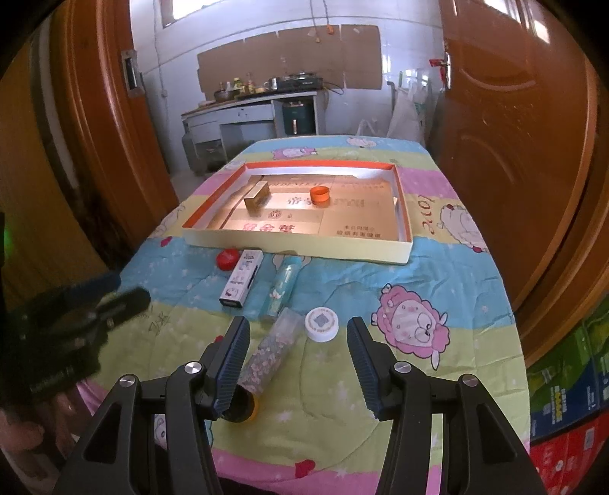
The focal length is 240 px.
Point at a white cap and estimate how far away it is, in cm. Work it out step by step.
Pixel: (320, 320)
Edge pixels: (305, 324), (338, 324)
Apparent span = 338 - 305 = 33 px
Actual span ≈ 2.9 cm
Distance = focal length * actual span / apparent span = 240 * 2.9 / 33 = 21.1 cm
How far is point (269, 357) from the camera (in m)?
0.172
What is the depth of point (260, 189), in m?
0.368
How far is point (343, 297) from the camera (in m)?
0.229
